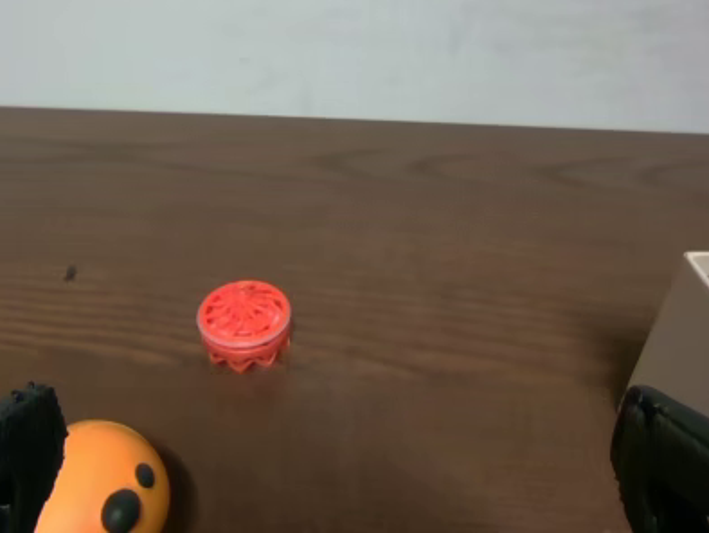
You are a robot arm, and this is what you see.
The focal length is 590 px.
tool tip to the small round orange ridged cap (m)	0.237
the small orange toy near x=112, y=487 forward distance from tips along the approach axis (m)	0.064
Wrist camera up/down from the gripper axis toward the small orange toy near x=112, y=487	down
gripper lateral delta to the small orange toy near x=112, y=487 (m)	left 0.073
